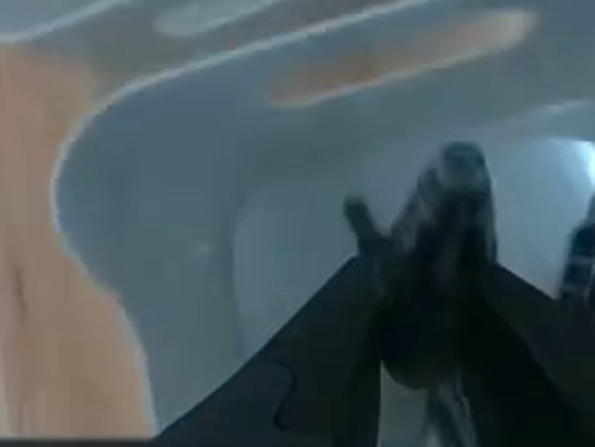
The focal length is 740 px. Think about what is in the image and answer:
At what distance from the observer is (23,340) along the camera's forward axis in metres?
0.228

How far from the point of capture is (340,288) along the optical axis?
94 millimetres

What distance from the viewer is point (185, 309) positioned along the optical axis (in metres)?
0.186

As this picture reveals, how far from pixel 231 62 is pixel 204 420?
88mm

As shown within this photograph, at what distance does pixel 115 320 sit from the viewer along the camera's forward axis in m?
0.222

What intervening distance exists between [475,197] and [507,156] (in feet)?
0.386

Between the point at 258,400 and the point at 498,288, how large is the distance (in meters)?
0.038

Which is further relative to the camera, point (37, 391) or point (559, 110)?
point (37, 391)

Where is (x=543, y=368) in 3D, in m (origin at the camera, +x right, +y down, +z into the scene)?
(0.024, 0.014, 0.071)

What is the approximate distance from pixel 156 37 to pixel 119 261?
1.89 inches

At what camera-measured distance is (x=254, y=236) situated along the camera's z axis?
211 millimetres

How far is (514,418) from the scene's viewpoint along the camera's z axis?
0.079m

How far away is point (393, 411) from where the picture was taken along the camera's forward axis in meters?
0.193

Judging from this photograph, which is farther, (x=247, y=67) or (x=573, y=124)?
(x=573, y=124)

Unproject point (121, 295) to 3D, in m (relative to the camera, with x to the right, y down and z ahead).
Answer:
(-0.035, 0.014, 0.155)

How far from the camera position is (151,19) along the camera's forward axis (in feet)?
0.489

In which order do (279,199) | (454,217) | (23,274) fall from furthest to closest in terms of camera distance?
(23,274), (279,199), (454,217)

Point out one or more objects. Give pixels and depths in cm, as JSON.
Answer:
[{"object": "dark pen", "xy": [441, 233], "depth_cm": 8.5}]
